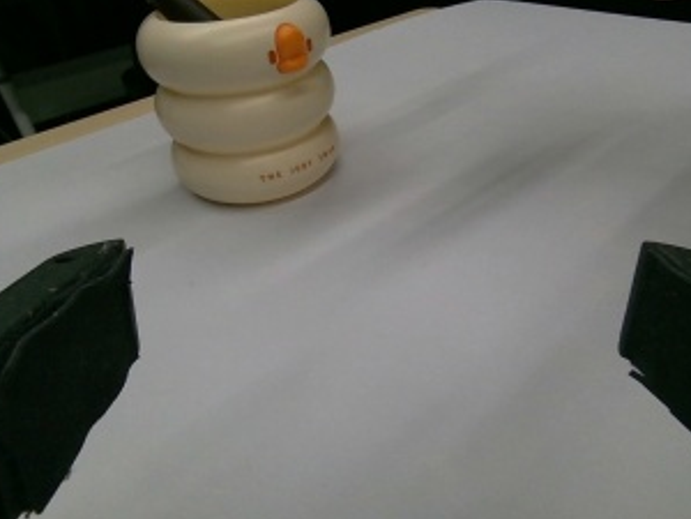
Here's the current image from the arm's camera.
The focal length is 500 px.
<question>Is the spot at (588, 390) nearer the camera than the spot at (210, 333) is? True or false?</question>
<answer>True.</answer>
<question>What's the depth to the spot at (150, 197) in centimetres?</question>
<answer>30.6 cm.</answer>
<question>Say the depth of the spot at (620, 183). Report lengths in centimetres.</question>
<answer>28.6 cm.</answer>
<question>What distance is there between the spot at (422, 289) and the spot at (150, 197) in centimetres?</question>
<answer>18.1 cm.</answer>
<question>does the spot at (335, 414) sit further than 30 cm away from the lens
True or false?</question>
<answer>False.</answer>
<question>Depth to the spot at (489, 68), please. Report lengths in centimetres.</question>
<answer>45.4 cm.</answer>
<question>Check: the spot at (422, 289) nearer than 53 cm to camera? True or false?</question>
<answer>True.</answer>
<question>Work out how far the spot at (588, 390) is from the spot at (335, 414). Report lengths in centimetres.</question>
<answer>9.1 cm.</answer>
